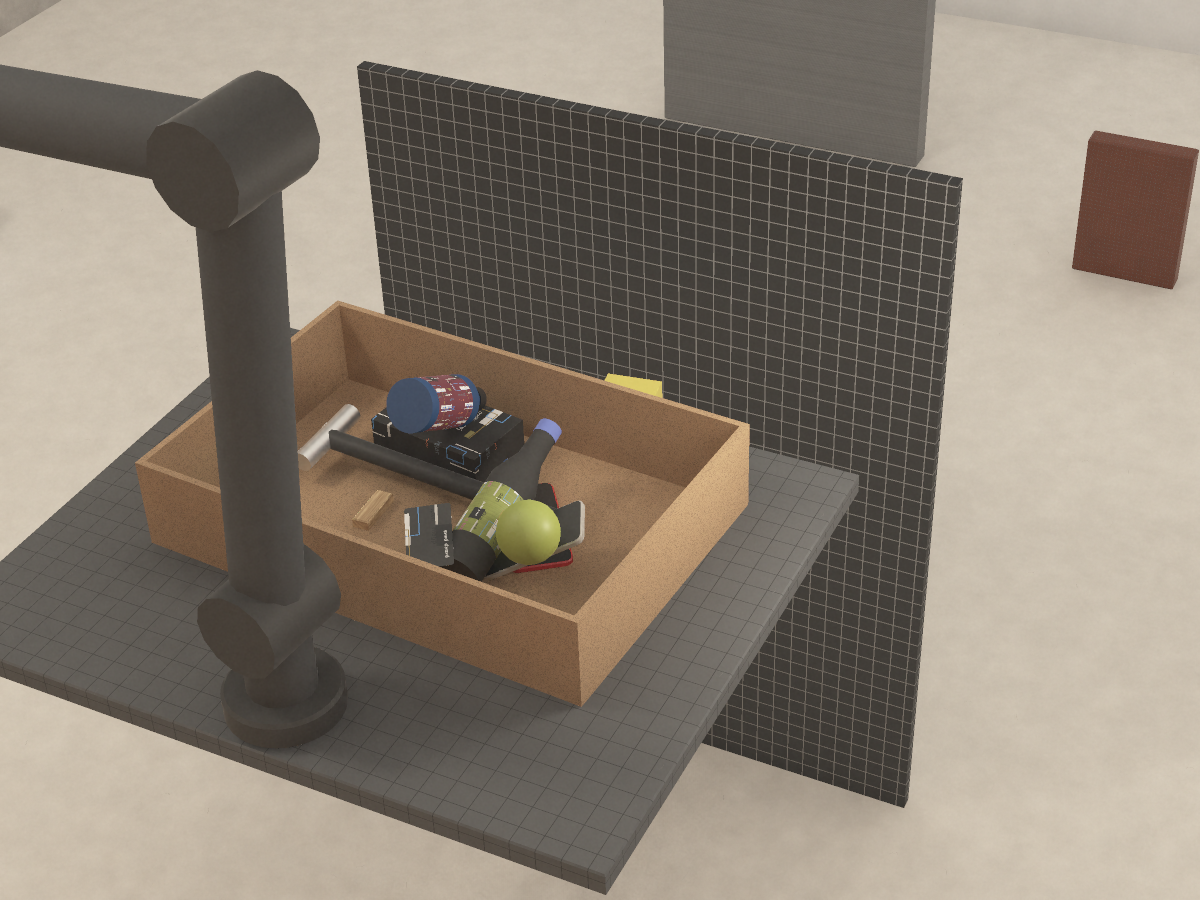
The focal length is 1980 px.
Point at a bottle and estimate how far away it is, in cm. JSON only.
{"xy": [434, 403], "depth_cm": 233.2}
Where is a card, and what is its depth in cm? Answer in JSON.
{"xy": [430, 534], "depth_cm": 226.3}
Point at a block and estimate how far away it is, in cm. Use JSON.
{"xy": [372, 510], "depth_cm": 239.0}
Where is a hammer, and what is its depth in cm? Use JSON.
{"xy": [380, 456], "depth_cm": 243.4}
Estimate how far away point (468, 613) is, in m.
2.143
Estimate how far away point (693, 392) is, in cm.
289.0
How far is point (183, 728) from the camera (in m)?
2.129
